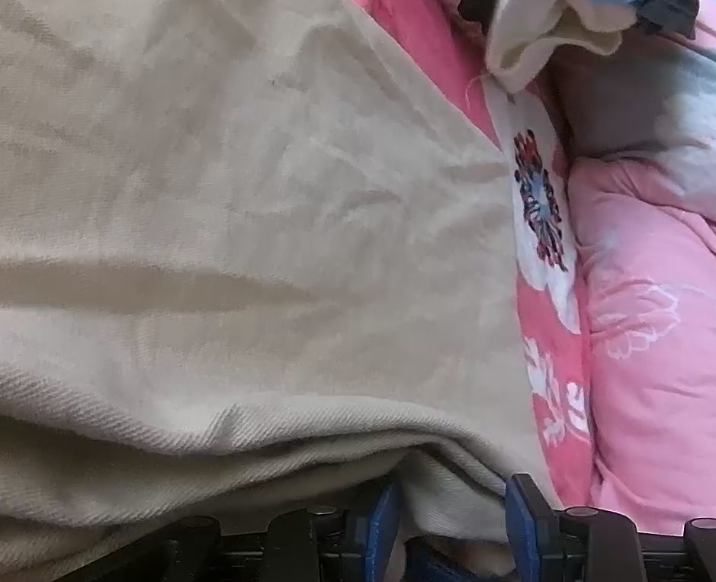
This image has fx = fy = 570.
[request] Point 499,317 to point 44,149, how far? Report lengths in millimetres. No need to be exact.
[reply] 233 mm
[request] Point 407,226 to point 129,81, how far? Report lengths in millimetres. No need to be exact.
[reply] 133 mm
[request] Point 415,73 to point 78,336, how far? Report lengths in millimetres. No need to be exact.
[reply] 209 mm
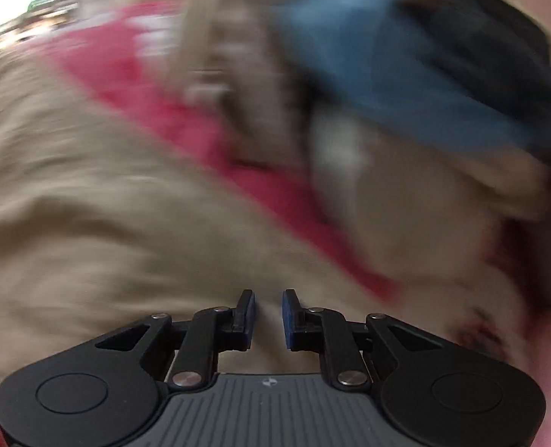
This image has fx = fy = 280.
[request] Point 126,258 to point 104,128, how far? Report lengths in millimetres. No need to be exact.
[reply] 131 mm
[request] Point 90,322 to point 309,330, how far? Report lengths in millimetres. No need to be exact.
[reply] 119 mm
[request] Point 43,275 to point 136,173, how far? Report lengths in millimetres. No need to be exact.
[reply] 97 mm
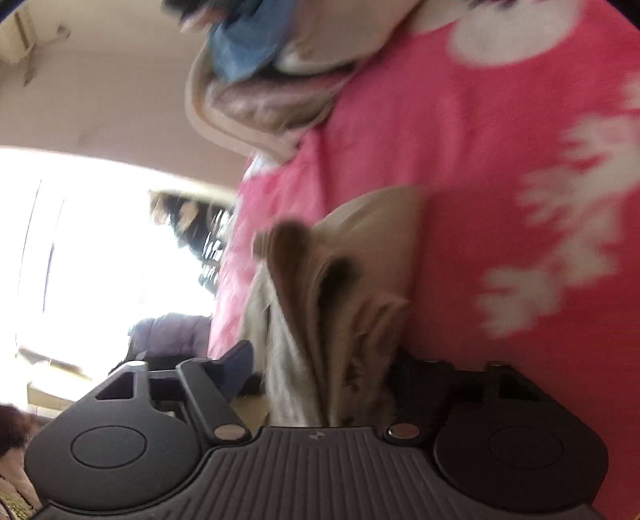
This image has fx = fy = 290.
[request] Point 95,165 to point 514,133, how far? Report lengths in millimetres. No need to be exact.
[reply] 1931 mm
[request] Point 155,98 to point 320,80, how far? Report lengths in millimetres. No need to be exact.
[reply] 1721 mm
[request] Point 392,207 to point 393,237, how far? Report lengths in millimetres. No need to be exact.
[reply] 15 mm
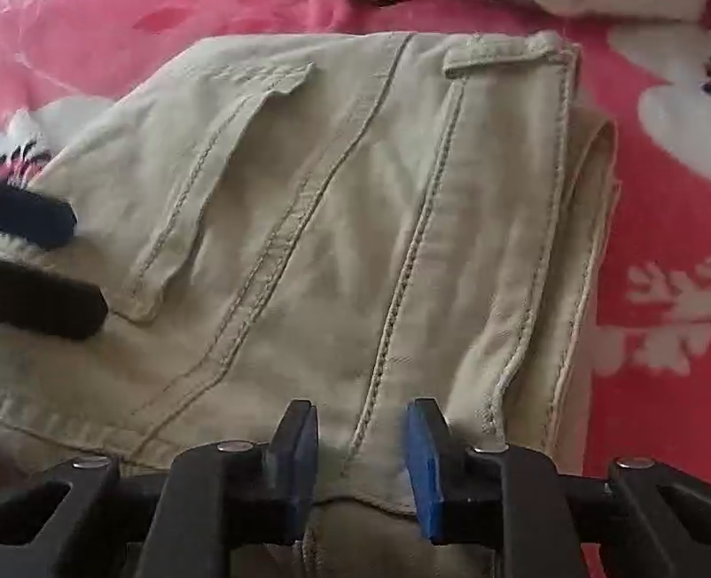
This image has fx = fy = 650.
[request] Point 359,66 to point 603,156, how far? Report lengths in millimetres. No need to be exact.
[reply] 103 mm
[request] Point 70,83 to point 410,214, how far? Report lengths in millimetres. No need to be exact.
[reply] 316 mm
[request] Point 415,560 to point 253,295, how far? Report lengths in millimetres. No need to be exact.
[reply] 102 mm
